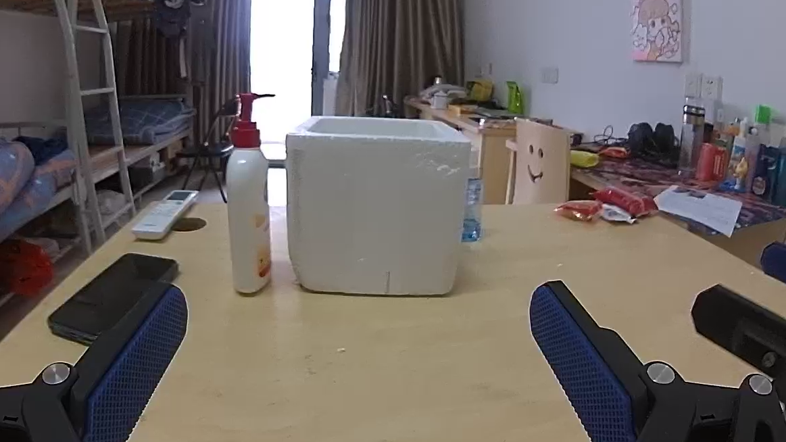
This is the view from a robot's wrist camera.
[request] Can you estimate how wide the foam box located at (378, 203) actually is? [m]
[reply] 0.170
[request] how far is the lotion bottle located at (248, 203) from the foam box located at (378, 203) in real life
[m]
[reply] 0.122
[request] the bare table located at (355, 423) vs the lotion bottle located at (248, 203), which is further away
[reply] lotion bottle
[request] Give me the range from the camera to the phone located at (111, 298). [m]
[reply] 0.340
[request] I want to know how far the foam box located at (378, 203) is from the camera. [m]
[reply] 0.387
